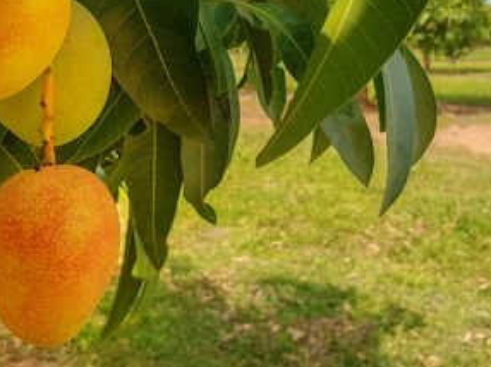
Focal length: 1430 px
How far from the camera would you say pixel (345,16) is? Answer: 33.7 inches.
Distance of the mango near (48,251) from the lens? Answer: 33.4 inches, roughly.
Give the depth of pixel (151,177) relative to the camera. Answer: 42.8 inches from the camera.
